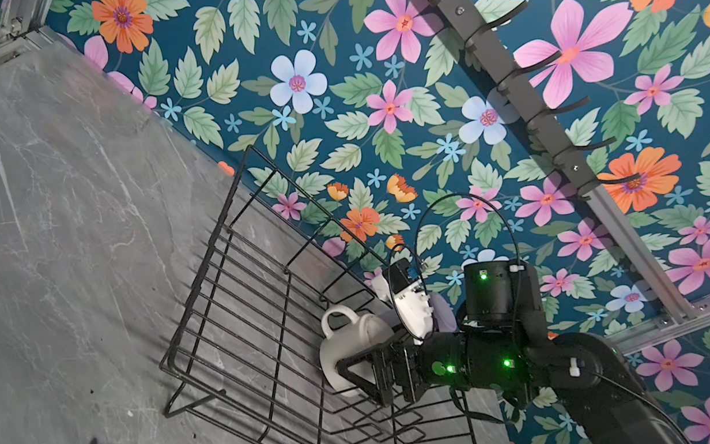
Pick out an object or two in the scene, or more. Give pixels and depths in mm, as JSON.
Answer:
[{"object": "white mug", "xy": [340, 347], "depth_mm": 508}]

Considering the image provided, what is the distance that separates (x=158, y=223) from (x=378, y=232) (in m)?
0.420

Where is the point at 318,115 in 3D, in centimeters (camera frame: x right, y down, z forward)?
(-6.4, -15.8, 63.5)

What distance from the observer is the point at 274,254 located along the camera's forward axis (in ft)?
2.021

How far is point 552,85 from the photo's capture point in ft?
2.040

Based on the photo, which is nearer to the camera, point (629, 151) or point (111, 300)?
point (111, 300)

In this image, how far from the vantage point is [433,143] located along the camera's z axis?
67.2 centimetres

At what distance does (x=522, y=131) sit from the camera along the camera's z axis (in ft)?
2.197

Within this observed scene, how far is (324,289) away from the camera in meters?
0.659

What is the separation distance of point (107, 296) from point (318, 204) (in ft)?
1.215

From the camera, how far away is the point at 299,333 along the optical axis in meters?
0.559

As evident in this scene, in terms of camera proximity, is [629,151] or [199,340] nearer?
[199,340]

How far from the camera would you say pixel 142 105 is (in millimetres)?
569

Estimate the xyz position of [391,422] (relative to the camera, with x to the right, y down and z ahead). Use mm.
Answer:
(54, 300, 612)

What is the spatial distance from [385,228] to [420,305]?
292mm

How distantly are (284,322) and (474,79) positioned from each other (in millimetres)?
434

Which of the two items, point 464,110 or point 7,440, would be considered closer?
point 7,440

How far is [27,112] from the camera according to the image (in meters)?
0.409
